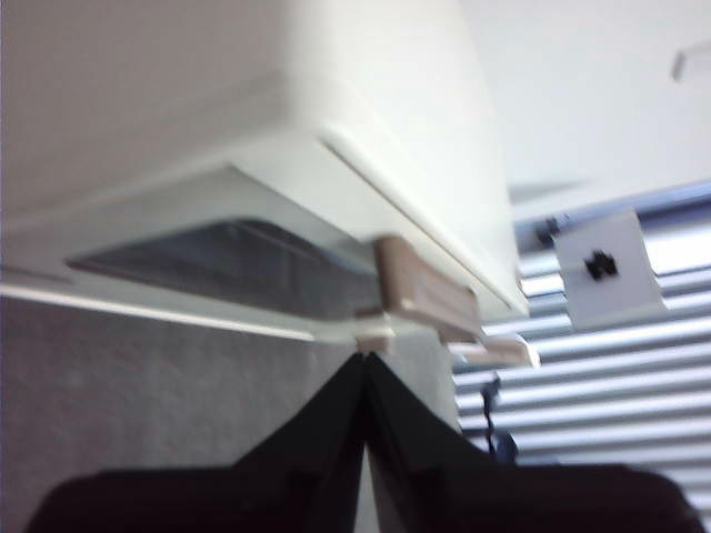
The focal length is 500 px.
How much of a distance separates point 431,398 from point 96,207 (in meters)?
0.752

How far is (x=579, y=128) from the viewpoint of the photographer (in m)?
1.010

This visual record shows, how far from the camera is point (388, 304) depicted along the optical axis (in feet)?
0.577

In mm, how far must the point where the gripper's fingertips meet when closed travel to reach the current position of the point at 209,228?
79

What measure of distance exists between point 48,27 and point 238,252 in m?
0.092

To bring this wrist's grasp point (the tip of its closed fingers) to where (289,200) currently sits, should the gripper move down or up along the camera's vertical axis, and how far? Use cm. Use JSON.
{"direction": "up", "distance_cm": 4.9}

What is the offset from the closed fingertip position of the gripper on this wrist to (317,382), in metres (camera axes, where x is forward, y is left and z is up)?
(0.370, 0.047, -0.083)

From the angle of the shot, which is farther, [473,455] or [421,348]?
[421,348]

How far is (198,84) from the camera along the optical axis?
0.115 m

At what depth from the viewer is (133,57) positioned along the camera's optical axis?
12.6 cm

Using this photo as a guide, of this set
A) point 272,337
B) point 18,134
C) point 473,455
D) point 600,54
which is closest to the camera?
point 473,455

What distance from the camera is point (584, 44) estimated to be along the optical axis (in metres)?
0.766

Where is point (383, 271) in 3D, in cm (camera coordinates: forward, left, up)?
(17.8, -0.7, -0.2)

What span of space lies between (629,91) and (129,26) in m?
0.967

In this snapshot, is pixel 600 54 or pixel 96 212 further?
pixel 600 54

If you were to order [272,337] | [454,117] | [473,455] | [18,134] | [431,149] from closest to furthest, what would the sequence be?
1. [473,455]
2. [18,134]
3. [431,149]
4. [454,117]
5. [272,337]

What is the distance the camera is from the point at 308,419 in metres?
0.095

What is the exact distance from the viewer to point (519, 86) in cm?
85.4

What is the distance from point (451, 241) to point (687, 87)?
0.934m

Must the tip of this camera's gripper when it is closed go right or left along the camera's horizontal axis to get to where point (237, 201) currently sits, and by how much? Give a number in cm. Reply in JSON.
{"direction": "left", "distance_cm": 3.7}

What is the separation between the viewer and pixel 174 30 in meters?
0.122

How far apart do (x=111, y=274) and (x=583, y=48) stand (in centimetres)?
79.2

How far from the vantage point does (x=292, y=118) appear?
106 millimetres

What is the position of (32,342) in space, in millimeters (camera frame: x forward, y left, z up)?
(248, 162, -37)

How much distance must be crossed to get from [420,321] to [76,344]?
189mm

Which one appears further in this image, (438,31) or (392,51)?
(438,31)

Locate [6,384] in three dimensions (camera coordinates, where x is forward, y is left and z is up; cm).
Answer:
(23.3, 16.5, -5.4)
